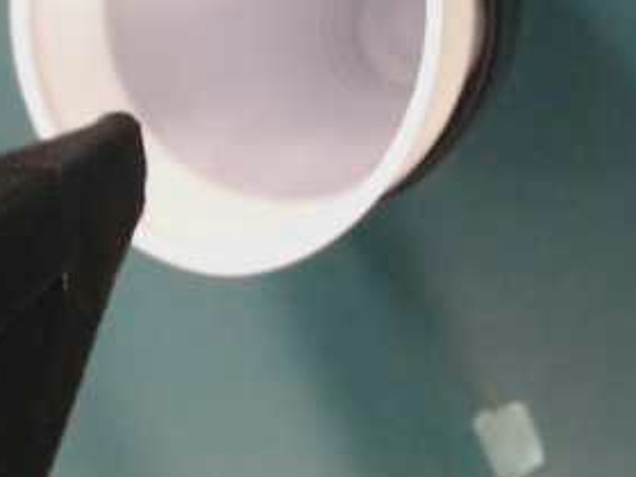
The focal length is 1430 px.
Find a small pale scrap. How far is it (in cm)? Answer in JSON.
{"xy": [507, 432], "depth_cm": 32.0}
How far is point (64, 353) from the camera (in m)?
0.110
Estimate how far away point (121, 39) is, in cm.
24.6
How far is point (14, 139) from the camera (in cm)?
32.7
